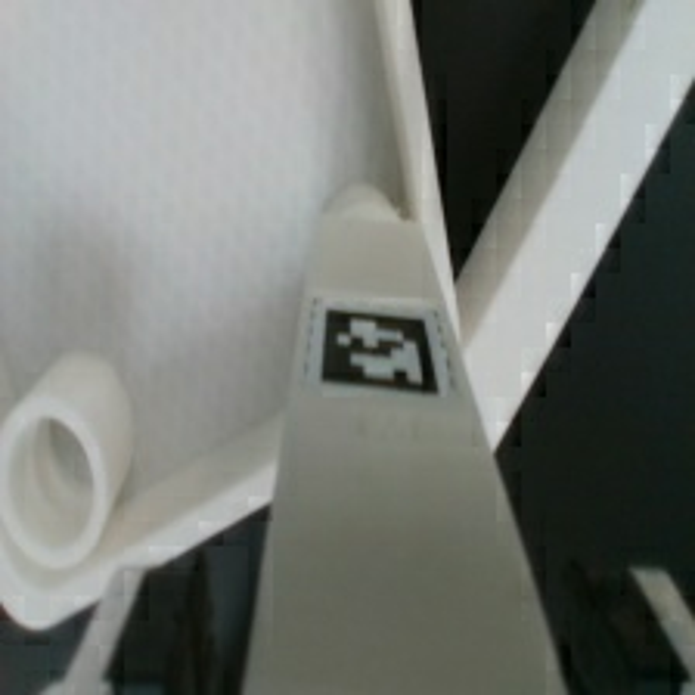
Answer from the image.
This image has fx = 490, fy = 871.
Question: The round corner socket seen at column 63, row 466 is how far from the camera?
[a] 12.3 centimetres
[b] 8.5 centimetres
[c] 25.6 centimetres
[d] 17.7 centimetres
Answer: d

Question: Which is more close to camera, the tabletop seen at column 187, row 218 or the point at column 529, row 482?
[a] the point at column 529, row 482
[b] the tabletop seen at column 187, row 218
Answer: b

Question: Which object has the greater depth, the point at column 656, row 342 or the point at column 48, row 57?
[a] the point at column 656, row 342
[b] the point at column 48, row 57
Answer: a

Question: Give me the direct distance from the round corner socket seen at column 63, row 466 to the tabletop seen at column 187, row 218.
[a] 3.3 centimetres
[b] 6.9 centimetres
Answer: b

